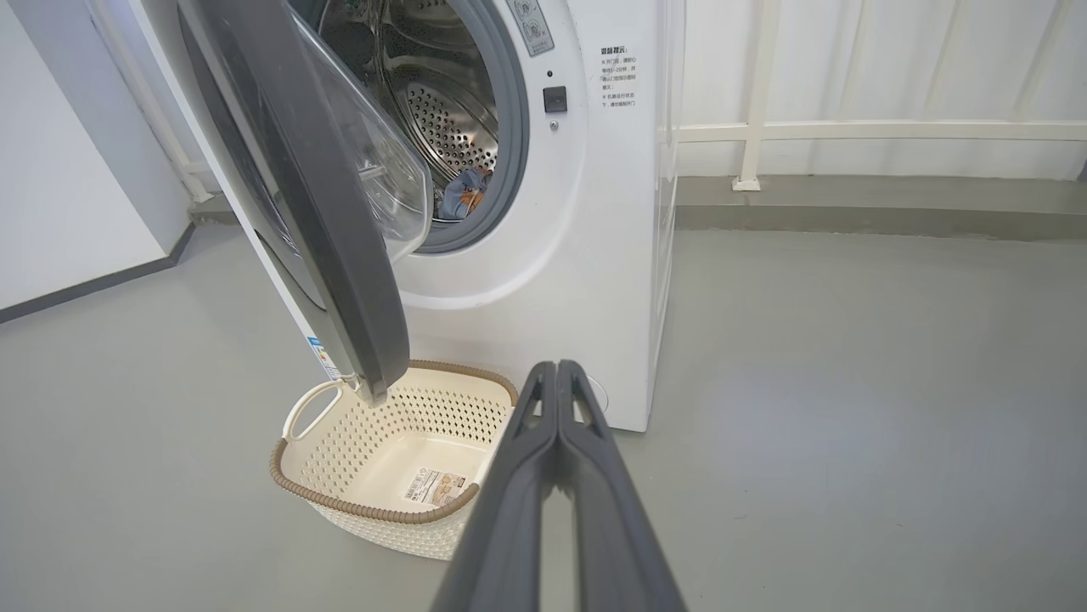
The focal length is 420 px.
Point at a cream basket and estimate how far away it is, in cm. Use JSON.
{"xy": [386, 464], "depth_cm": 61.7}
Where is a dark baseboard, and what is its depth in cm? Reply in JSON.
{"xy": [107, 281], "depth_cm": 135.0}
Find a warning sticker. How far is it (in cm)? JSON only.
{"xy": [436, 487], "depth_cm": 57.1}
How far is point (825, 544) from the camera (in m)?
0.45
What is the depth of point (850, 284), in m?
0.84
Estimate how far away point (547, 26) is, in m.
0.35
